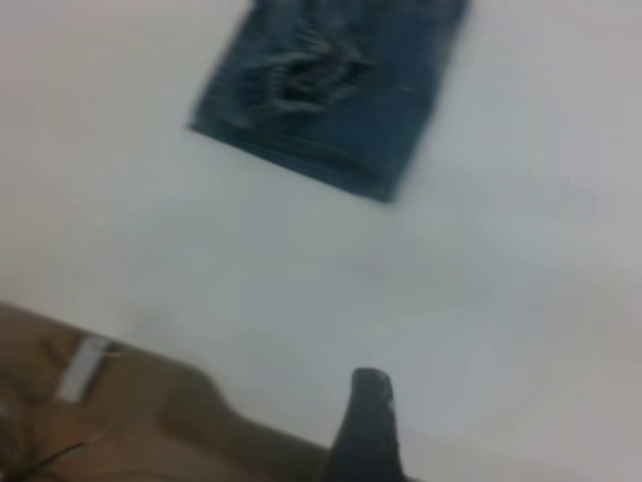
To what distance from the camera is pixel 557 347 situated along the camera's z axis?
47.5 cm

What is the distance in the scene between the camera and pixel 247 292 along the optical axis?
54.0 centimetres

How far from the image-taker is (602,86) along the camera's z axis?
571 mm

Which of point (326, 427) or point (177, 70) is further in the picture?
point (177, 70)

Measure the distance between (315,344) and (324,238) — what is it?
9.9 cm

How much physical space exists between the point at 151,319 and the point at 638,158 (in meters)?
0.448

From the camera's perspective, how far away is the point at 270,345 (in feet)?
1.687

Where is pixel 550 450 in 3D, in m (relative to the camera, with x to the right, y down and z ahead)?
(0.170, 0.147, 0.446)

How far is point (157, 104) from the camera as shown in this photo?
656 millimetres

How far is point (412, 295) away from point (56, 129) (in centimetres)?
42.9

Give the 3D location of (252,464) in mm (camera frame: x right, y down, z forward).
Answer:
(-49, 168, 475)

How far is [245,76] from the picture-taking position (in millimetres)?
616

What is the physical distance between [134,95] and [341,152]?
258 millimetres

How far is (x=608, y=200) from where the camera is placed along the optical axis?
520 millimetres

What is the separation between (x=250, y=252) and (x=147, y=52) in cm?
29.2

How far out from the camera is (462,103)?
59.0cm

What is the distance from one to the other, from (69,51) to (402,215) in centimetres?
45.2

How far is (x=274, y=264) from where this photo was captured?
547 millimetres

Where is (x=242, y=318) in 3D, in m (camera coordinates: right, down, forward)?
(-0.064, 0.063, 0.530)

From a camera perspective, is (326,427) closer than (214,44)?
Yes
